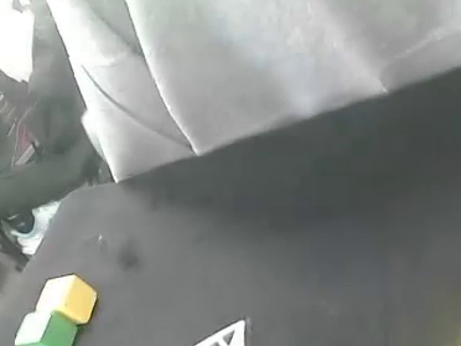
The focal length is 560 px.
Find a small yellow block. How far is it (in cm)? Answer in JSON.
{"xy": [67, 295], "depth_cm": 47.8}
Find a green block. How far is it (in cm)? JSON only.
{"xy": [46, 335], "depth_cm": 46.2}
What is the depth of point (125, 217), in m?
0.56
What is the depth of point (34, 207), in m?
1.72
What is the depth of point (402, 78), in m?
0.47
